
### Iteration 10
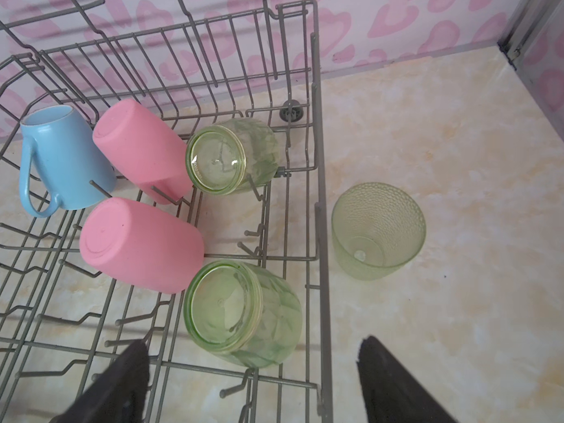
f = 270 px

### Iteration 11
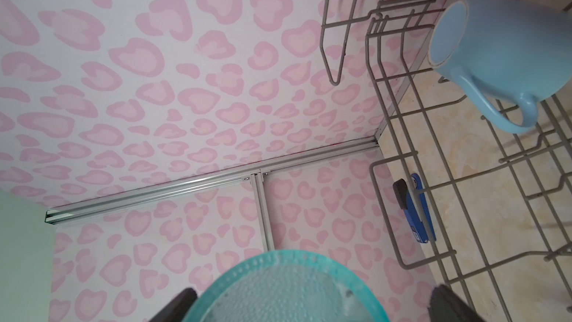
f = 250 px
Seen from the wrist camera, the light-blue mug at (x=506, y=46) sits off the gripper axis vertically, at 76 millimetres up.
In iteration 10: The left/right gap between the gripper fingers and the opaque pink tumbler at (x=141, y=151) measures 109 millimetres left.
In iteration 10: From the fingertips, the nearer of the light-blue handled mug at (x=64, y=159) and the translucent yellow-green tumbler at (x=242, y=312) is the translucent yellow-green tumbler.
